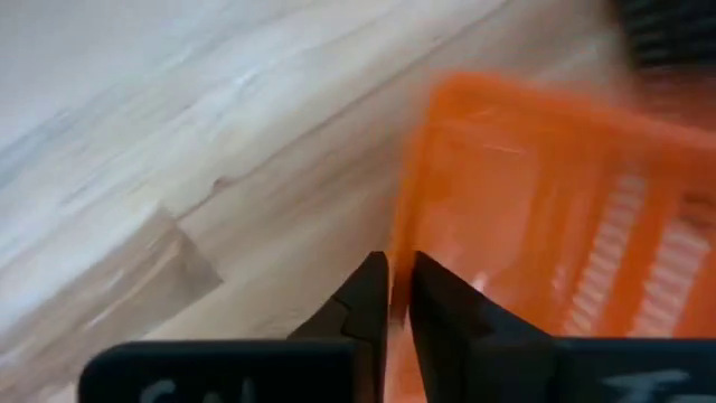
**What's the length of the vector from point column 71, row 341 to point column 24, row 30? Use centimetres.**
Best guess: 12 centimetres.

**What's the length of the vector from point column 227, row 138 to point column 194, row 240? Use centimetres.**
Best guess: 4 centimetres.

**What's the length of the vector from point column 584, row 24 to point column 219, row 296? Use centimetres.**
Best guess: 20 centimetres.

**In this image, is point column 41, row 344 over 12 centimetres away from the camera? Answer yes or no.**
Yes

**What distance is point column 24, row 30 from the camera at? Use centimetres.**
Somewhere near 13 centimetres.

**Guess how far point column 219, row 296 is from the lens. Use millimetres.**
Approximately 155 millimetres.

